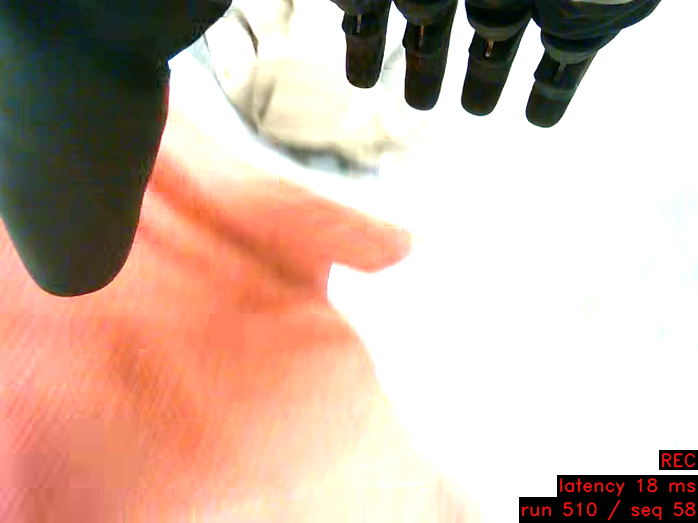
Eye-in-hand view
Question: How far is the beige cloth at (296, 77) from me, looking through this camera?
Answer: Roughly 15.9 inches.

